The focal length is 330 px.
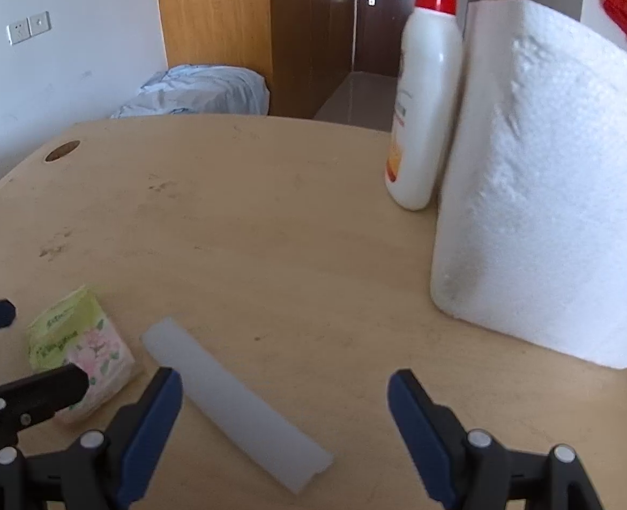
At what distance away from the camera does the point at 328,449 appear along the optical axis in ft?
0.398

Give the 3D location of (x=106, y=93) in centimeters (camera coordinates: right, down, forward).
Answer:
(-84.5, -71.3, 106.6)

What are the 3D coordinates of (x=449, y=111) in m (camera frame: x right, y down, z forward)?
(0.086, -0.090, 0.179)

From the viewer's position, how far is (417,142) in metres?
0.200

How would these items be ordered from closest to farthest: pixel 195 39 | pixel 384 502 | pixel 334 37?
pixel 384 502
pixel 195 39
pixel 334 37

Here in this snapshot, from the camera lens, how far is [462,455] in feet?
0.213

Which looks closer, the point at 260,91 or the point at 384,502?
the point at 384,502

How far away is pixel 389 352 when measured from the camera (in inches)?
6.14

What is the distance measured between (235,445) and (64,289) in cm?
15.8

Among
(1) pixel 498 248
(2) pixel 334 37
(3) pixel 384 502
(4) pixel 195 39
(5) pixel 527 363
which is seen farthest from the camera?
(2) pixel 334 37

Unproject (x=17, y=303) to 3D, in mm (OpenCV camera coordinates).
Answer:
(-211, 29, 162)

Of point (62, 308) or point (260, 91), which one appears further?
point (260, 91)

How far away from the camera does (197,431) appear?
0.122 metres

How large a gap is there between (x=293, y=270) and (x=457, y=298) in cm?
9.4

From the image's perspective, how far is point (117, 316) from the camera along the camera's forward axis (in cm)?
16.3

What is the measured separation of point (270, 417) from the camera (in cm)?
12.5

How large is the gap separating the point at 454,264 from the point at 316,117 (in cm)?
231.8

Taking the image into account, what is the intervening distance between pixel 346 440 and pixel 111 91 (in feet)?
4.987

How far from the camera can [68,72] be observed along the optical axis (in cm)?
83.5

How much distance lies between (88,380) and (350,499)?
0.123 metres

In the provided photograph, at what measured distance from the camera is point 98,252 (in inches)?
7.88

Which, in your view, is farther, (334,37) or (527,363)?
(334,37)

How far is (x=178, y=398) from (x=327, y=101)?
2729mm
